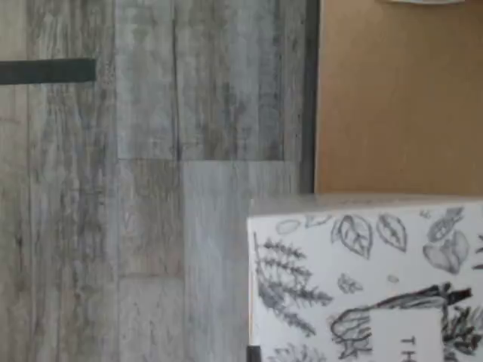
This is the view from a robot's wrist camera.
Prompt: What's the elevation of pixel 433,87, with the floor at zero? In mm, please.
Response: 75

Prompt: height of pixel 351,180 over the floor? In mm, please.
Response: 74

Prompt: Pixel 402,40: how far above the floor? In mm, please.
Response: 75

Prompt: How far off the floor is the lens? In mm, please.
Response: 369

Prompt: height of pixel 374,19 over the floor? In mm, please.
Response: 75

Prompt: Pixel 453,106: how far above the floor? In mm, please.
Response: 75

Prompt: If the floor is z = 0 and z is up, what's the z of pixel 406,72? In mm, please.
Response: 75

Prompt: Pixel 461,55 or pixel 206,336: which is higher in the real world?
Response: pixel 461,55

